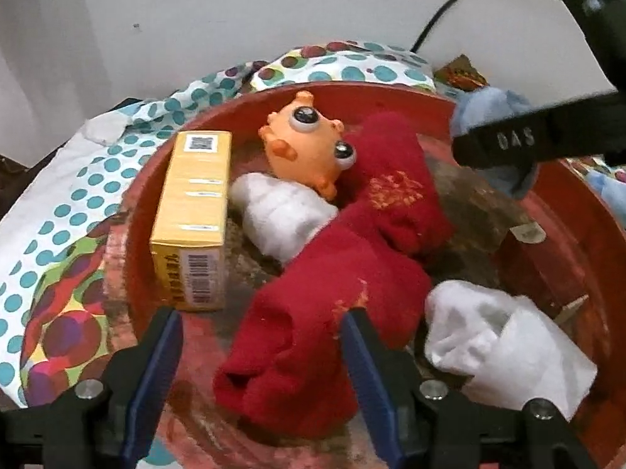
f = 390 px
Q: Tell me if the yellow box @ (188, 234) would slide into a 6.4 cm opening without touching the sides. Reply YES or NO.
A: YES
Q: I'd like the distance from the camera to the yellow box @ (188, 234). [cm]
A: approx. 15.9 cm
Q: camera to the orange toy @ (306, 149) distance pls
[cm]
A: approx. 20.9 cm
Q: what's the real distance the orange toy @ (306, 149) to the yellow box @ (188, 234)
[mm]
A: approx. 87 mm
